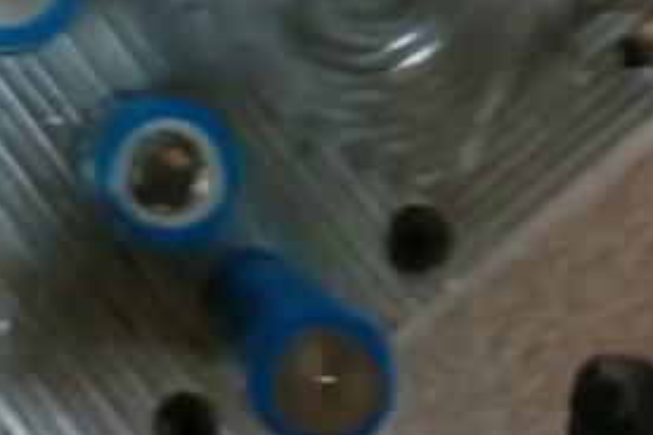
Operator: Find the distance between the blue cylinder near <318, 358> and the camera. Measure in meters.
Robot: approx. 0.195 meters
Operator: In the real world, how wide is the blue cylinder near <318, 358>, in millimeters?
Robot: approx. 19 millimeters
